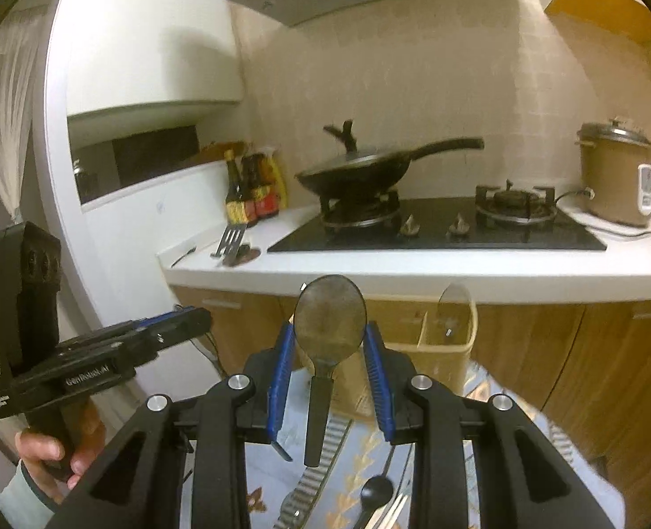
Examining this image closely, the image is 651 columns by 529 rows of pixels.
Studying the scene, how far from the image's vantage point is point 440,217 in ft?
1.985

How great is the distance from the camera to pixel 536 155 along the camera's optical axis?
2.169 feet

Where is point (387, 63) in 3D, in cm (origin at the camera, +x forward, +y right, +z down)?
(73.6, 21.1, -69.1)

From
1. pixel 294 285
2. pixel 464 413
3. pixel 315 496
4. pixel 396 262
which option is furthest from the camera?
pixel 294 285

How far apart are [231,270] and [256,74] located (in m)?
0.892

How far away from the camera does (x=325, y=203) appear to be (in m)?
0.776

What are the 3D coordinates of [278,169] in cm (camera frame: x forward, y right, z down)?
(106.2, -19.3, -38.9)

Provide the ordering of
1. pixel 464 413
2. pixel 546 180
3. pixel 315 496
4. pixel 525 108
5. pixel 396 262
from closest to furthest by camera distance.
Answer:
pixel 464 413, pixel 315 496, pixel 396 262, pixel 525 108, pixel 546 180

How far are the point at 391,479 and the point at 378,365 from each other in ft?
0.793

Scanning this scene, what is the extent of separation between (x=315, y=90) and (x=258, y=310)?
0.813 metres

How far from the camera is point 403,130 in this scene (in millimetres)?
834

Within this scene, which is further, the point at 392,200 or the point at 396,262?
the point at 392,200

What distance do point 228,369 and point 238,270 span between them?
446 mm

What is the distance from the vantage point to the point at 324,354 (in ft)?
0.376

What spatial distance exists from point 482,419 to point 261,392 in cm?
6.9

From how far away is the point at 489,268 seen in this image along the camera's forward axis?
0.360 meters

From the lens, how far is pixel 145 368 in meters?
0.626

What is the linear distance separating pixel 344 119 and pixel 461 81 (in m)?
0.445

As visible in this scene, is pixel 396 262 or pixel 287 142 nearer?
pixel 396 262

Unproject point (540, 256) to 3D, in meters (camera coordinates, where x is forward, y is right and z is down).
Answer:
(0.351, 0.356, -0.014)

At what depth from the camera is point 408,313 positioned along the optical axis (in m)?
0.284

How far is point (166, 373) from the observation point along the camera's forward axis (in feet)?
2.285

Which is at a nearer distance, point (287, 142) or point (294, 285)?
point (294, 285)
